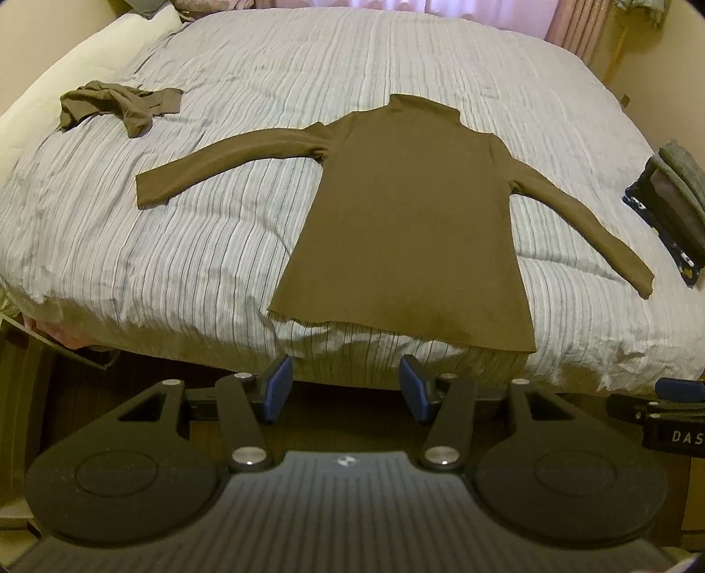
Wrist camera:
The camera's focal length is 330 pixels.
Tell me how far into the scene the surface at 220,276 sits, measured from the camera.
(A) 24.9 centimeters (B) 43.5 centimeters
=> B
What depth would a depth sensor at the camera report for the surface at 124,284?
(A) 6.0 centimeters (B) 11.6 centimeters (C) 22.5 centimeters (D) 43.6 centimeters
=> D
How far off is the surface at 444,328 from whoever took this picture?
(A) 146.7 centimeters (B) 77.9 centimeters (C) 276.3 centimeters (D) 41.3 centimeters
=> D
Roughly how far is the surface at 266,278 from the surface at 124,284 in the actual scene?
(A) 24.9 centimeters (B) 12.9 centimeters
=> A
